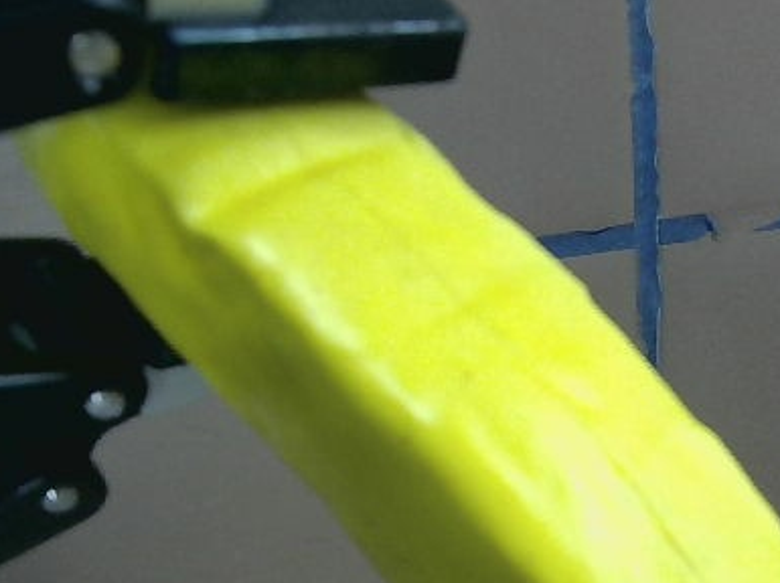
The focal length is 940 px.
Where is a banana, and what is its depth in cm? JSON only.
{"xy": [584, 547], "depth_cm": 10.4}
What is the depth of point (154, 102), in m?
0.109
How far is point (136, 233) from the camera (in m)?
0.111
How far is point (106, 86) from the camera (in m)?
0.103
